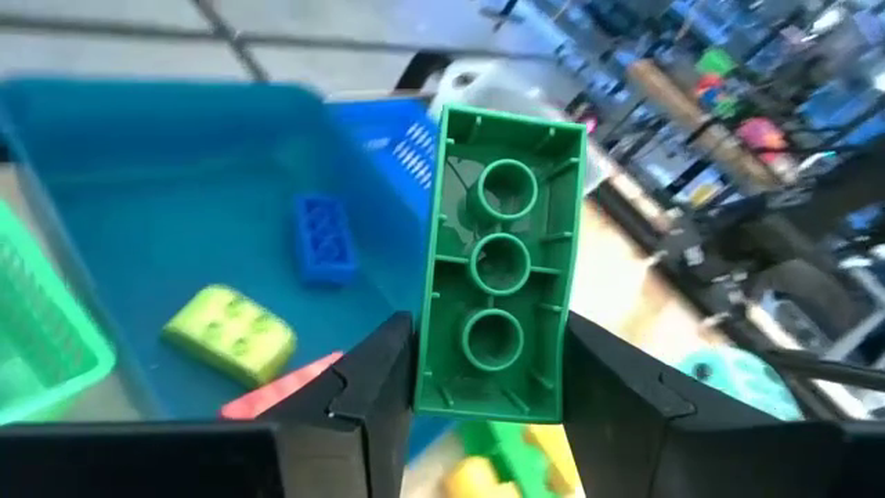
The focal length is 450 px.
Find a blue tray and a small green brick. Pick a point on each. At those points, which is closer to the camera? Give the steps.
Blue tray: at (170, 165), depth ≈ 30.0 cm
Small green brick: at (223, 327), depth ≈ 23.2 cm
Comparison: 23.2 < 30.0
Answer: small green brick
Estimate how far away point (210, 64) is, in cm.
171.5
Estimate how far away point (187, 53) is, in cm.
168.3
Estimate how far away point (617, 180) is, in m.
0.752
